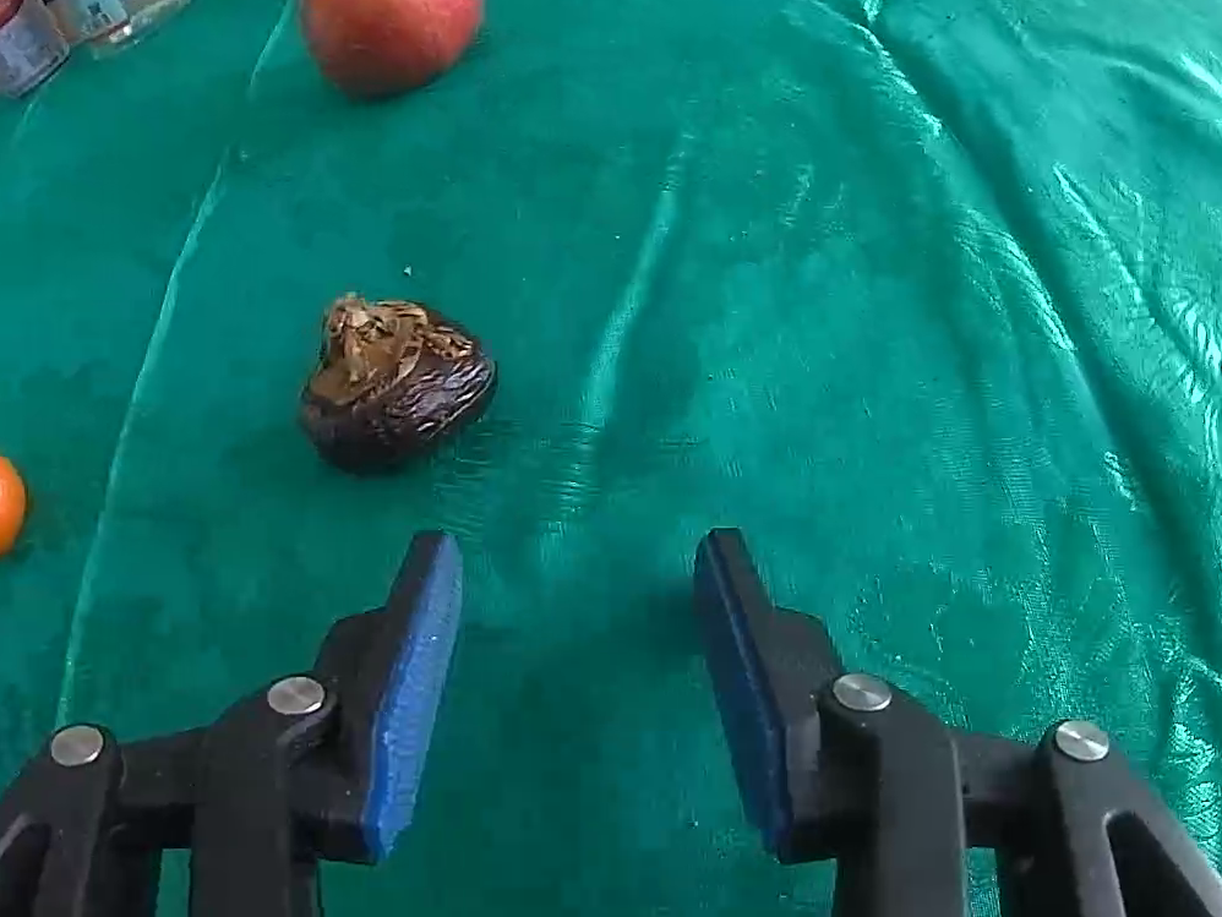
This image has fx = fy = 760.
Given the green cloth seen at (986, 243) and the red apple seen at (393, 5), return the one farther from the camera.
The red apple

